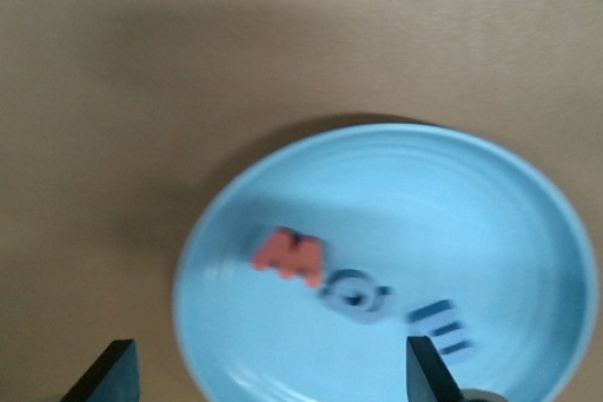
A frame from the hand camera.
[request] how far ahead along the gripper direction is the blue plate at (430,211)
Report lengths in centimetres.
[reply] about 5.5 centimetres
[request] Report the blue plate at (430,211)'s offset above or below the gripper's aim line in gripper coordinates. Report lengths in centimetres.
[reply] up: 3.7 centimetres
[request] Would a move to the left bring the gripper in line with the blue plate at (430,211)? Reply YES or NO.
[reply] NO
